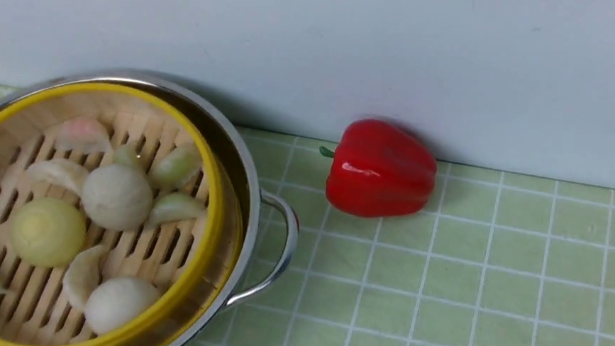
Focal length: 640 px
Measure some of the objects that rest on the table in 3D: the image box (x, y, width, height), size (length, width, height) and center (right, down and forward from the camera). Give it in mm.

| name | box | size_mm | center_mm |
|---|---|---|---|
| red bell pepper | [320, 119, 117, 99] | [86, 63, 71] | [62, 4, 531] |

